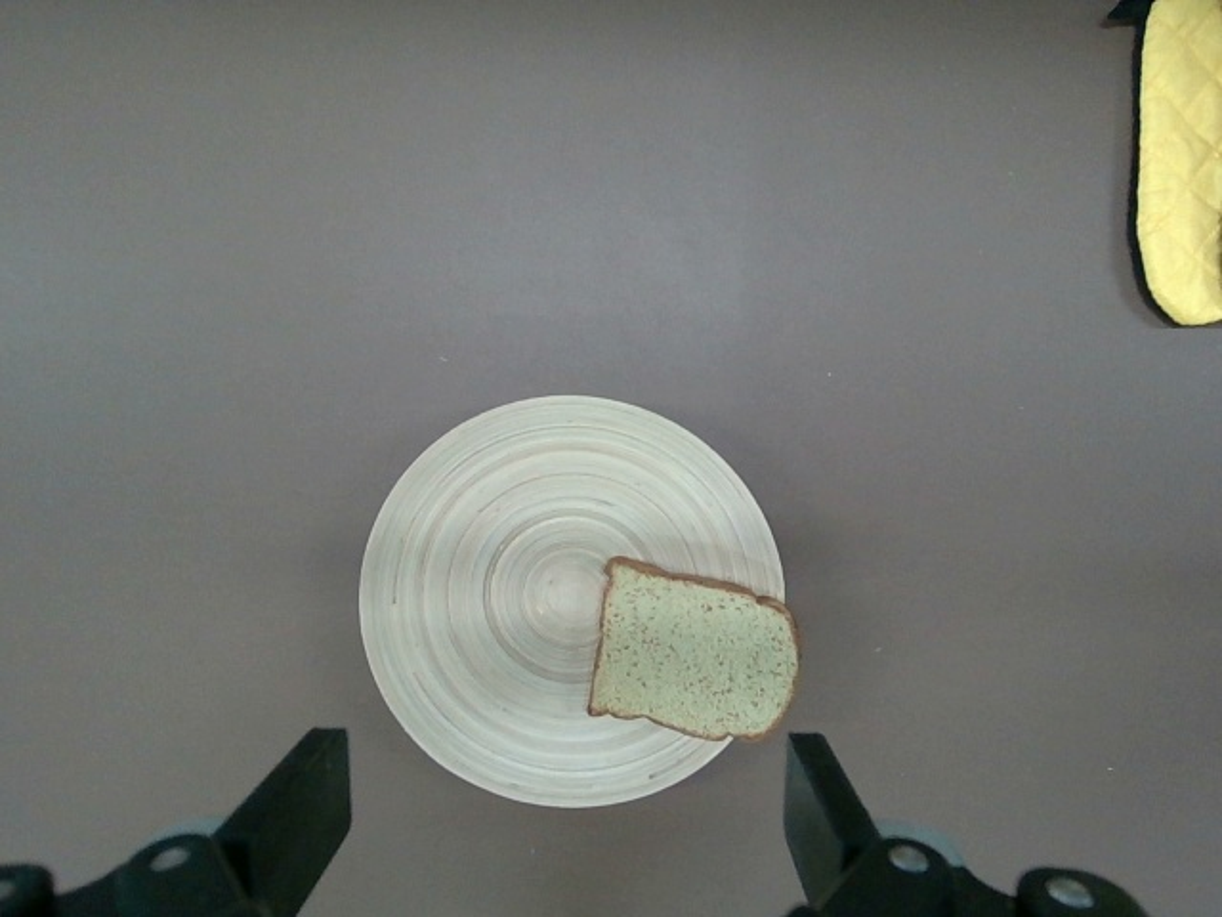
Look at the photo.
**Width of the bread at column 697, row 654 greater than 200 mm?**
no

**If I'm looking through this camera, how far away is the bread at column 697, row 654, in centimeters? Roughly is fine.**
52 cm

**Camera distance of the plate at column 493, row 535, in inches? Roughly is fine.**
21 in

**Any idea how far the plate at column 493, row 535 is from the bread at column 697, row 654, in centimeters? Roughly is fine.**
17 cm

